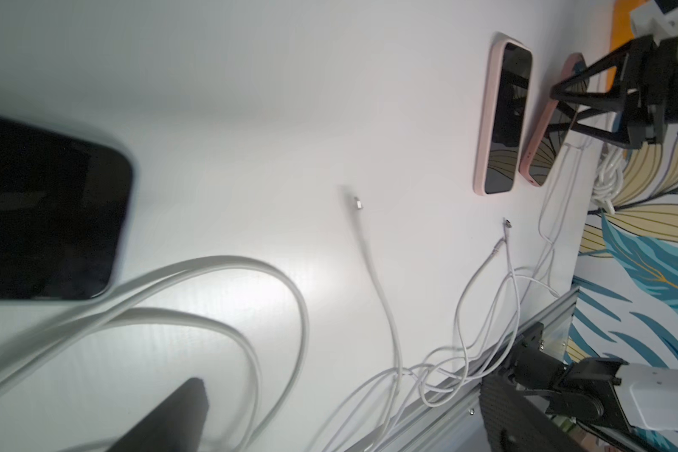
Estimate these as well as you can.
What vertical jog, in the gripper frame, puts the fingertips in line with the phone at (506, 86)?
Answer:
7.5 cm up.
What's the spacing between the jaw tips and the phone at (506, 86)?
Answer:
33.1 cm.
